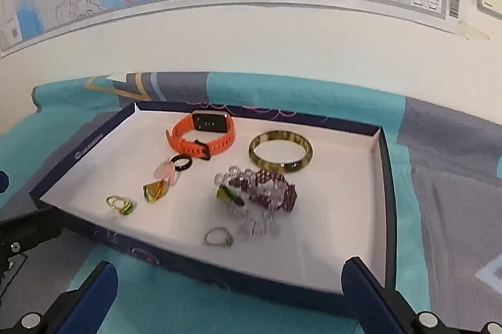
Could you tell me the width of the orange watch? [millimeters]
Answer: Approx. 69 millimeters
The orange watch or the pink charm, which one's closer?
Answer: The pink charm
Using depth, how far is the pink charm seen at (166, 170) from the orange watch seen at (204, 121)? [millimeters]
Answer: Approx. 80 millimeters
